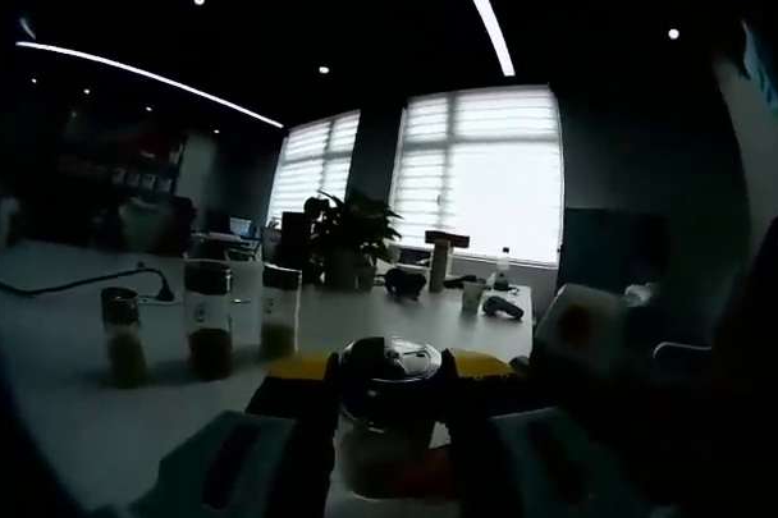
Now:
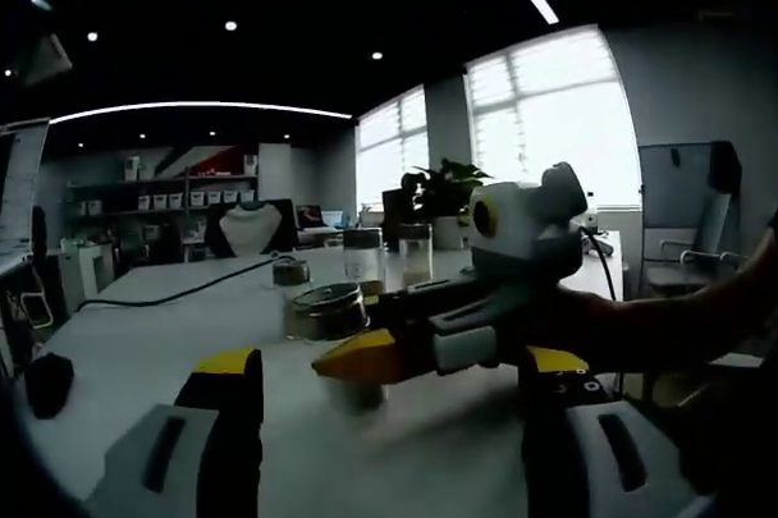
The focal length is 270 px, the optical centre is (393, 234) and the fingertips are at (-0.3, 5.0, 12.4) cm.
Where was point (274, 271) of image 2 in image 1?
[104, 304]
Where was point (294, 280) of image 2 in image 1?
[125, 318]
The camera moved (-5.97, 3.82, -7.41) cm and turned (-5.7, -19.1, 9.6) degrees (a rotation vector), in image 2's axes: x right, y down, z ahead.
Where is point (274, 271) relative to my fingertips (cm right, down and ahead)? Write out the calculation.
Match in image 1: (104, 304)
Lens distortion: too large to triangulate
Depth ~ 28.2 cm
Right of the camera ~ -13.4 cm
Down from the camera ~ 4.2 cm
Offset = (right, down, depth) - fingertips = (-13.4, 4.2, 28.2) - (-0.3, 5.0, 12.4) = (-13.1, -0.8, 15.8) cm
If I closed now, would that point be between the fingertips? no
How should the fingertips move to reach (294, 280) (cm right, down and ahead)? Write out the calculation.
Match in image 1: (125, 318)
Lens distortion: too large to triangulate
Depth ~ 28.3 cm
Right of the camera ~ -10.9 cm
Down from the camera ~ 5.2 cm
Offset = (right, down, depth) - fingertips = (-10.9, 5.2, 28.3) - (-0.3, 5.0, 12.4) = (-10.6, 0.2, 15.9) cm
If I closed now, would that point be between the fingertips? no
